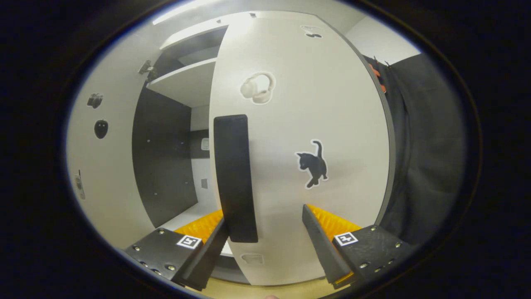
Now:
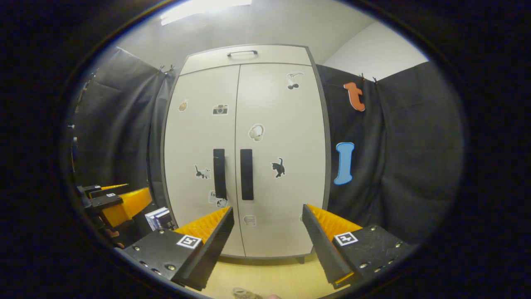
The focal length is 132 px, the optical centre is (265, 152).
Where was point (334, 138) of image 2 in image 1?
hidden
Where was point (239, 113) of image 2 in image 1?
[224, 60]
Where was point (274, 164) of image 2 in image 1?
[303, 155]
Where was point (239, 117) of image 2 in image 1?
[224, 66]
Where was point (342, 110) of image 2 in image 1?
hidden
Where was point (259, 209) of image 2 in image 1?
[271, 246]
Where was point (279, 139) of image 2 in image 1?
[311, 100]
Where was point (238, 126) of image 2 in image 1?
[220, 79]
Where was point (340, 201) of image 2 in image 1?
hidden
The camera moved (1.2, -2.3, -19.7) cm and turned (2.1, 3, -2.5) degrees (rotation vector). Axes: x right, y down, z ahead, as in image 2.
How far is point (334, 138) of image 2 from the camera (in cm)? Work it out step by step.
Same point in image 1: hidden, so can't triangulate
Estimated depth: about 71.4 cm
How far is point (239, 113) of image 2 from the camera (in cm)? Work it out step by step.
Same point in image 1: (224, 60)
Lens distortion: too large to triangulate
Estimated depth: about 33.4 cm
